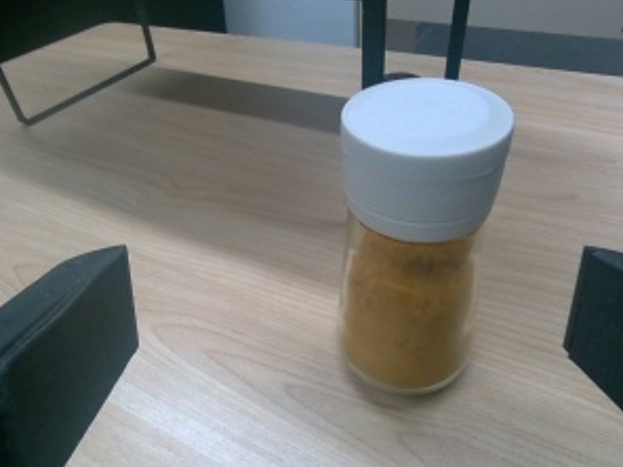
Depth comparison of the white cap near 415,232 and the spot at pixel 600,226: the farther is the spot at pixel 600,226.
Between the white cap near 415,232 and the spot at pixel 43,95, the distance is 65.9 cm.
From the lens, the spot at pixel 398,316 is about 22.5 cm away.
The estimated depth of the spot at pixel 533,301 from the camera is 31.6 cm.
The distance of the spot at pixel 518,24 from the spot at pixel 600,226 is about 145.6 cm.
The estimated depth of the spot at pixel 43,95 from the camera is 64.7 cm.
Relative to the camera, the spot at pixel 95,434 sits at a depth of 26.0 cm.
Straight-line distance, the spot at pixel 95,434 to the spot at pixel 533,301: 29.1 cm.
